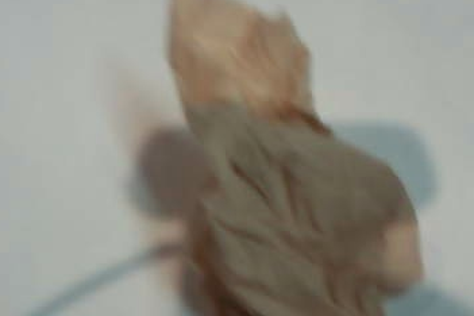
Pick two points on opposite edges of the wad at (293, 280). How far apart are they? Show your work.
Real span ≈ 6.3 cm
Endpoints: (179, 276), (410, 286)
Span in pixels = √((410 - 179)² + (286 - 276)²) = 231 px
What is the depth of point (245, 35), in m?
0.143
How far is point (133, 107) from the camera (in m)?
0.187
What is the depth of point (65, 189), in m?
0.181
